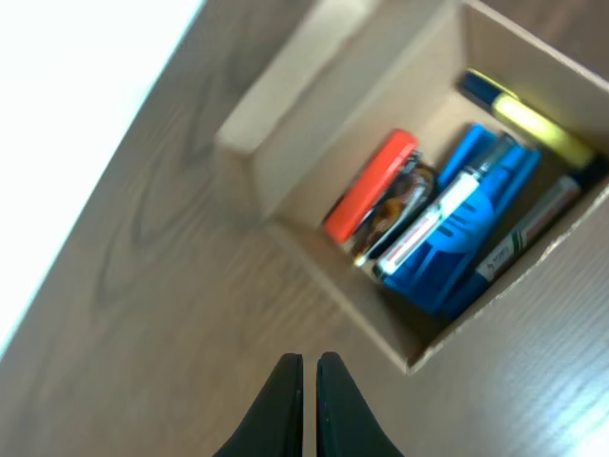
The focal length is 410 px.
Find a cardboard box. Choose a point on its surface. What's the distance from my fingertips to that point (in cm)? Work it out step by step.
Where the fingertips would meet: pixel (301, 375), depth ≈ 9.5 cm
Cardboard box: pixel (381, 86), depth ≈ 27.0 cm
Ahead = object depth - fingertip depth = 27.0 - 9.5 = 17.5 cm
Right of the fingertips ≈ 5.0 cm
Down from the fingertips ≈ -12.7 cm
Total distance = √(ahead² + right² + down²) = √(17.5² + 5.0² + (-12.7)²) = 22.2 cm
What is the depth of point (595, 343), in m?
0.288
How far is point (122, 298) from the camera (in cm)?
46.6
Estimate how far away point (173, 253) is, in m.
0.443
